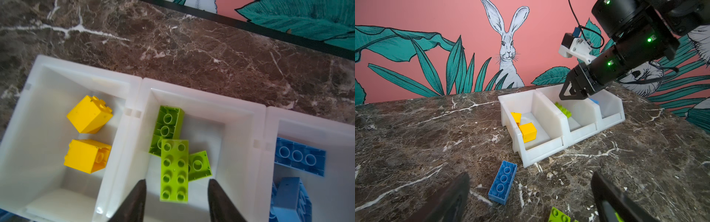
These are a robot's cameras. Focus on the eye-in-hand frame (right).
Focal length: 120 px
From the tips of the fingers, how far forward along the approach axis is the blue brick at pixel <503, 185>?
Answer: About 8.7 cm
Determine the left-right offset of the blue brick at pixel <503, 185> from the fingertips.
Answer: Left by 4.6 cm
wrist view, how much up or down to line the jaws with the blue brick at pixel <503, 185>?
Answer: Down by 13.8 cm
